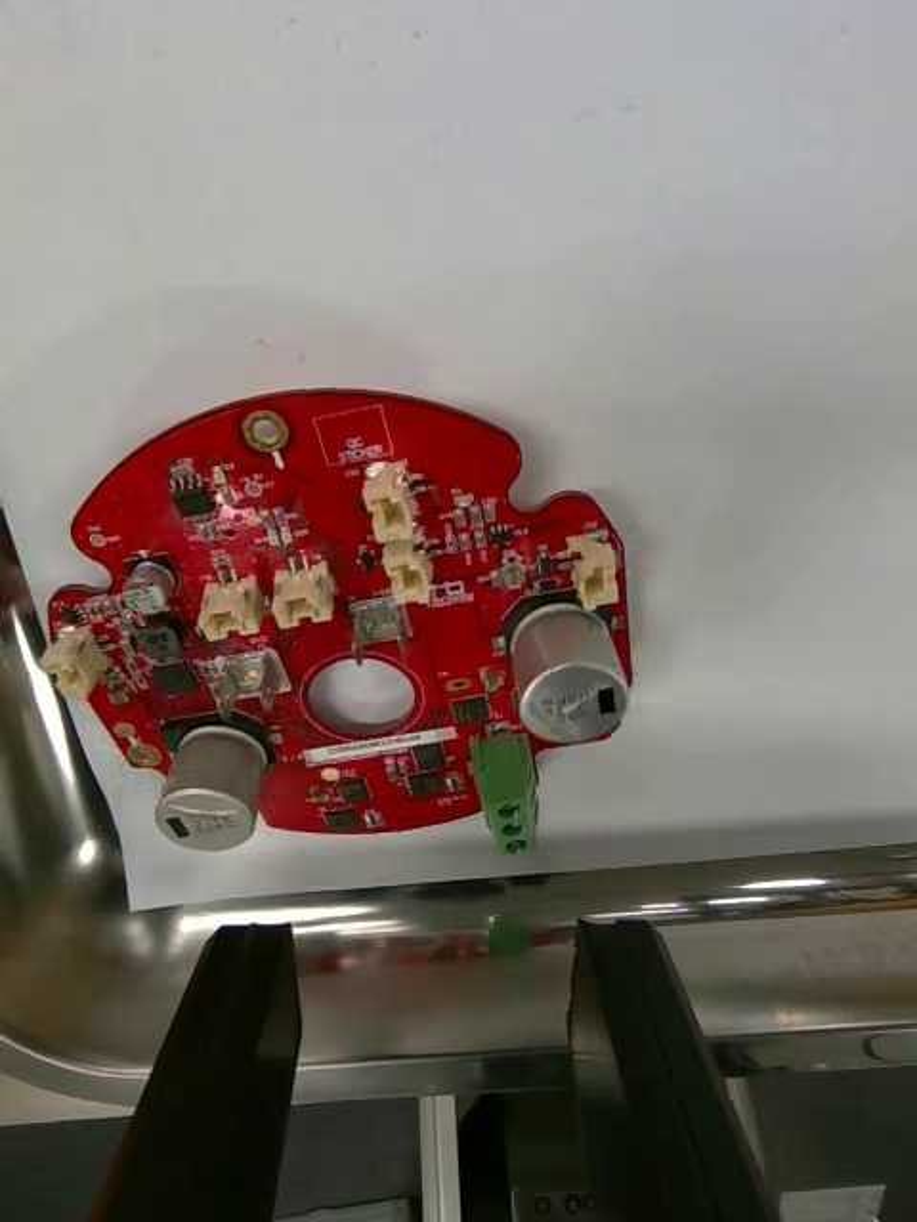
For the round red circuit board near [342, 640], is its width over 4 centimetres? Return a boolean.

true

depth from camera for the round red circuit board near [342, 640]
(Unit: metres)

about 0.121 metres

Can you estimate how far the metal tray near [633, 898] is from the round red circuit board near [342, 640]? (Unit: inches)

about 3.3 inches

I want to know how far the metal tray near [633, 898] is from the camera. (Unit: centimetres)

about 15.3 centimetres

